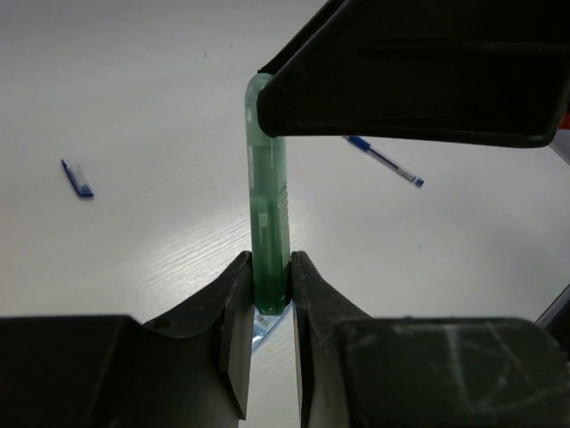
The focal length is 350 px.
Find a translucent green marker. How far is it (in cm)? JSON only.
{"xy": [266, 177], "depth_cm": 11.3}
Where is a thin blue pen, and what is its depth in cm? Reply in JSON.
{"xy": [384, 161], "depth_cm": 45.3}
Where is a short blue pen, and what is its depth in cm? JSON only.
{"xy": [77, 177], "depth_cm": 33.2}
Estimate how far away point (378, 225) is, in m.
0.40
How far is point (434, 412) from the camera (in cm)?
2.9
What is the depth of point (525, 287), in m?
0.42
